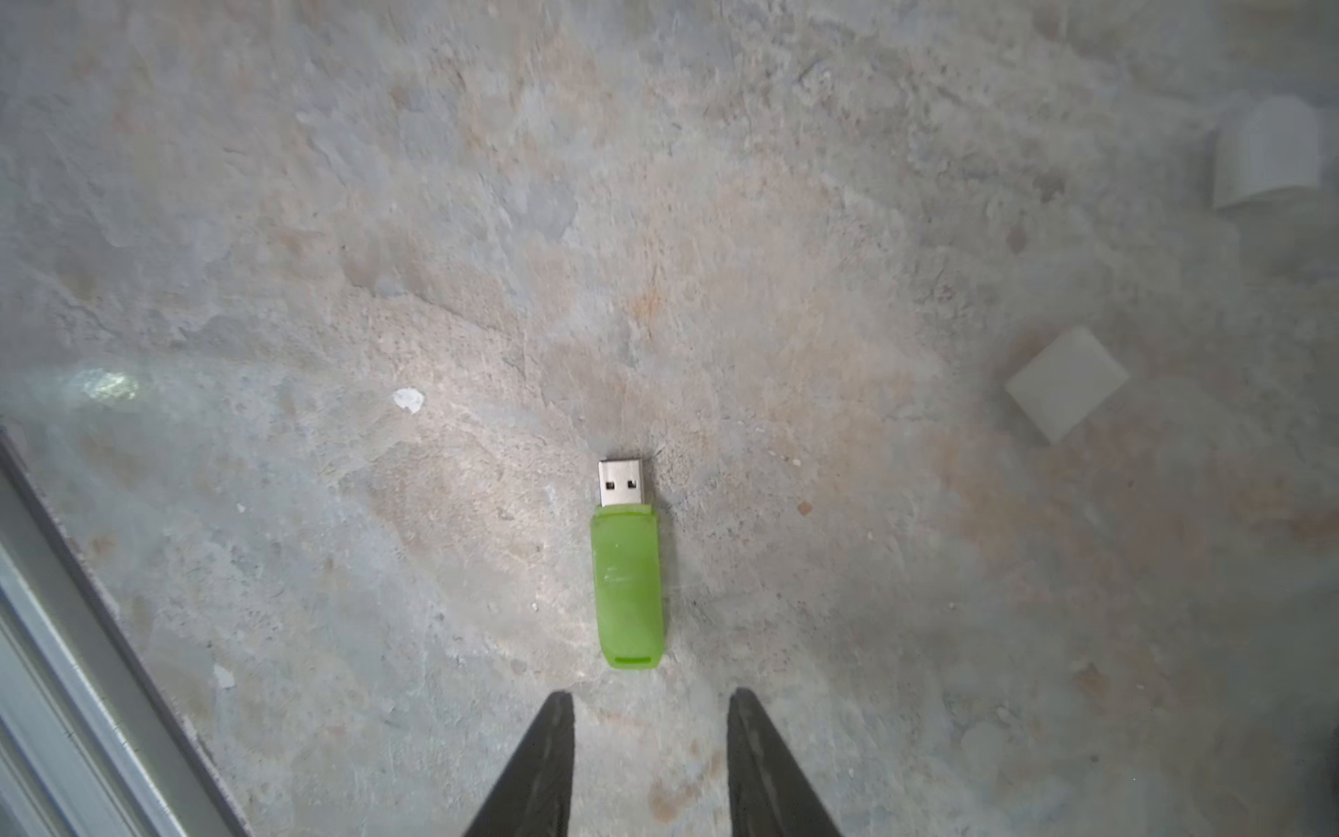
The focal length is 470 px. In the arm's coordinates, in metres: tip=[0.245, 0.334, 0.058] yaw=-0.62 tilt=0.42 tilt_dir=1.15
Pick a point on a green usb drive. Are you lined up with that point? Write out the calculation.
Green usb drive: pixel (625, 530)
Going straight down, the gripper lands at: (664, 630)
Offset right in the picture ≈ -0.011 m
Offset up in the picture ≈ 0.025 m
Picture right, in the arm's axes = (cos(yaw), sin(yaw)) = (cos(-0.62), sin(-0.62)) = (0.814, -0.581)
Picture up, in the arm's axes = (-sin(yaw), cos(yaw)) = (0.581, 0.814)
Move = offset right × picture right + offset up × picture up = -0.011 × (0.814, -0.581) + 0.025 × (0.581, 0.814) = (0.006, 0.027) m
Goal = tip + move = (0.245, 0.334) + (0.006, 0.027) = (0.251, 0.361) m
Distance to move = √(0.006² + 0.027²) = 0.028 m
Lined up (within 0.02 m)? 0.028 ≥ 0.02, so no
